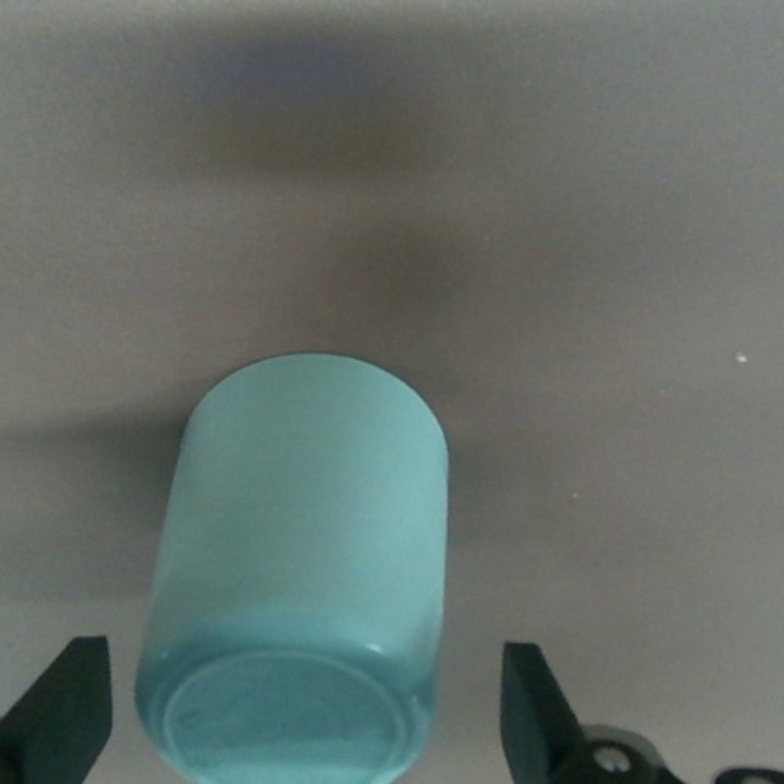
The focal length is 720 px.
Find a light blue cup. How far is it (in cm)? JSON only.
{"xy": [287, 672], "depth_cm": 12.2}
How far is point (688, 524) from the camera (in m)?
0.211
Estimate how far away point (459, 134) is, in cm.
15.8
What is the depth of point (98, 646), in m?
0.146
